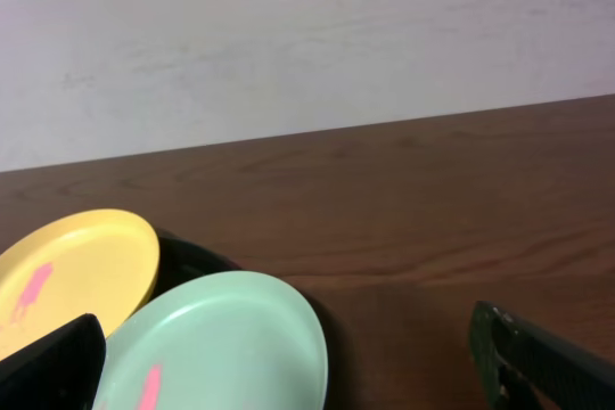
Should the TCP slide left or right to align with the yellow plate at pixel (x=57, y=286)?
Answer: left
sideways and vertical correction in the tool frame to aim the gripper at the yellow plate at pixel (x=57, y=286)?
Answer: 22.0cm left, 15.7cm down
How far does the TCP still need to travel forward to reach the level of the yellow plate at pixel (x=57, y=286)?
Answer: 22.6cm
